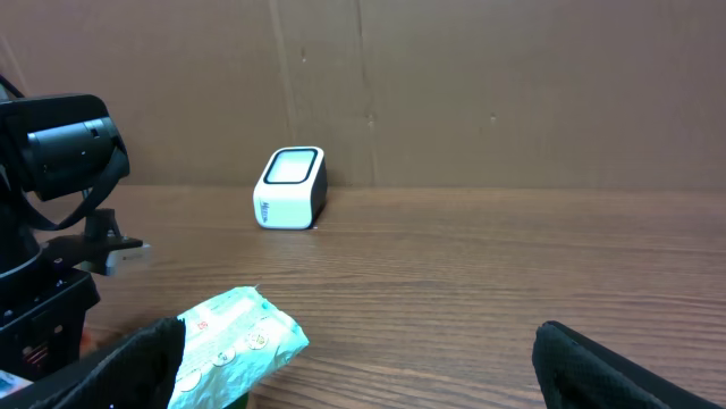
Gripper shoves the pale green packet at pixel (245, 339) sideways, camera view: which way does it go, right or left?
Answer: left
When packing items in order from the camera's right side to its left side, would the gripper be packed before the pale green packet at pixel (245, 339)?
Answer: yes
